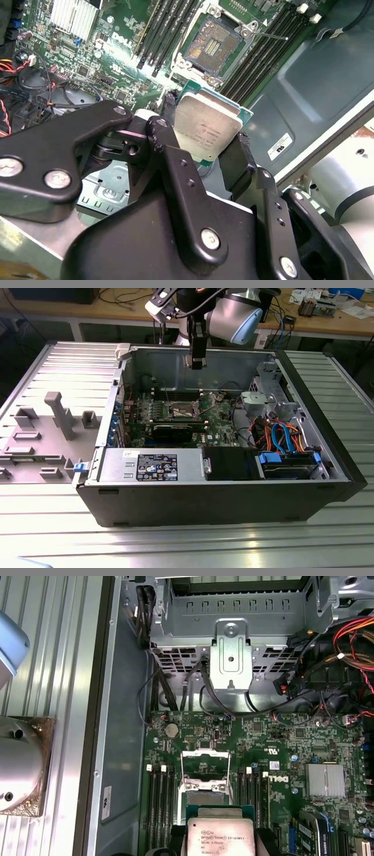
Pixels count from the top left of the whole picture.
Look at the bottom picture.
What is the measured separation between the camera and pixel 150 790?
1.074 ft

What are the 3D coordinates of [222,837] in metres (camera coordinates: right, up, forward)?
(0.019, -0.064, 0.124)

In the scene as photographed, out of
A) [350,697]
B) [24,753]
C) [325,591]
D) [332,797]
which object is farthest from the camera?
[24,753]

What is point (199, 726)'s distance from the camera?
33.8cm

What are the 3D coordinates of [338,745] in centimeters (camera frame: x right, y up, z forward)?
(20.7, -3.6, 31.4)

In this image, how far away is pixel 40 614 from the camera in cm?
41.6

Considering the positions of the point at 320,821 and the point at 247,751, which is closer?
the point at 320,821

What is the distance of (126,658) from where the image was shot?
0.254 metres

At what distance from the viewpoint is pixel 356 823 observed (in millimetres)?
296

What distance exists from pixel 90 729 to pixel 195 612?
0.610ft

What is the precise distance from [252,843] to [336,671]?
22.4cm

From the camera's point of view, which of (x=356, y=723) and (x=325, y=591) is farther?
(x=356, y=723)

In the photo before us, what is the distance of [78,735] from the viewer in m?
0.376

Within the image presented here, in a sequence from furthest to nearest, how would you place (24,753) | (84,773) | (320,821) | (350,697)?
(24,753) → (350,697) → (320,821) → (84,773)

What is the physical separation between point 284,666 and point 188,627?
0.475 ft

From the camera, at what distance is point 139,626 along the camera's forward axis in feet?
0.906

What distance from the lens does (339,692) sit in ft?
0.948

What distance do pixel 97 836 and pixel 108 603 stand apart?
20.6 cm

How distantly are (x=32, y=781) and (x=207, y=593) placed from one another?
36.8 centimetres

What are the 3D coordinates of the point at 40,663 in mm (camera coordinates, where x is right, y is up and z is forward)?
(-259, 98, 403)

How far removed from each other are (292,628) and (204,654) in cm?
10.6

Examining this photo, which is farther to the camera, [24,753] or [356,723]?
[24,753]

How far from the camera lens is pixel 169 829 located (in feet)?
1.040
